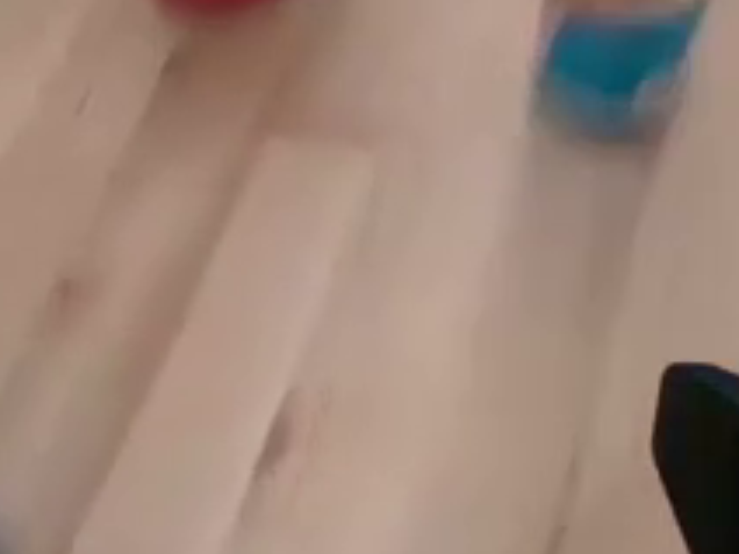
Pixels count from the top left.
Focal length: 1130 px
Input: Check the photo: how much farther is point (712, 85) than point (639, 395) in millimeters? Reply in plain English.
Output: Depth difference is 58 mm.
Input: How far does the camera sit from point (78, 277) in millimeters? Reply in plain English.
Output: 391 mm.
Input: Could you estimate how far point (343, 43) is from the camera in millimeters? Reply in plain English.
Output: Estimated at 440 mm.
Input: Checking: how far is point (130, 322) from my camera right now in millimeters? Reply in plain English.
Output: Around 382 mm.
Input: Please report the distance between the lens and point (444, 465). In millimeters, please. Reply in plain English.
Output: Roughly 357 mm.
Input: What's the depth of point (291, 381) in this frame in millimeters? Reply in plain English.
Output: I'd estimate 371 mm.
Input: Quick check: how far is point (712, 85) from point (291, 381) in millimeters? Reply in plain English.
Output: Best guess: 188 mm.
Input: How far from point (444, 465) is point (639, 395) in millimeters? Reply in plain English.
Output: Around 64 mm, point to point.
